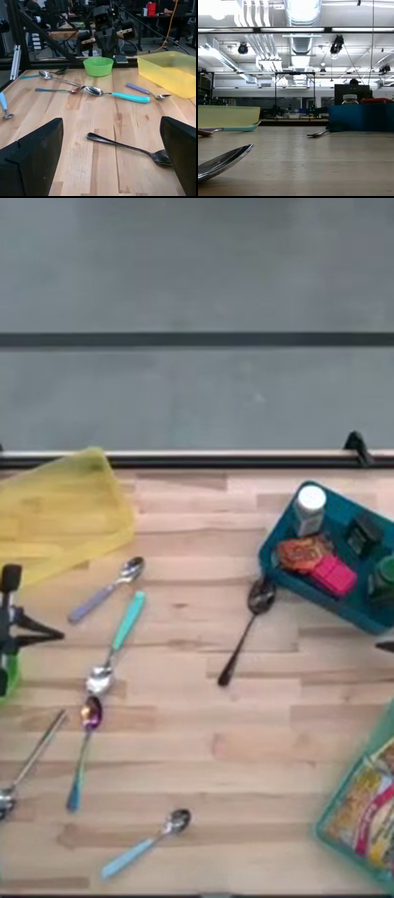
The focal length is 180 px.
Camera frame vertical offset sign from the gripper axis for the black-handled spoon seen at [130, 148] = Down.
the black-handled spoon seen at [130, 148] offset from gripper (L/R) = Right: 0.049 m.
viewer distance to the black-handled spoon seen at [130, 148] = 0.342 m.
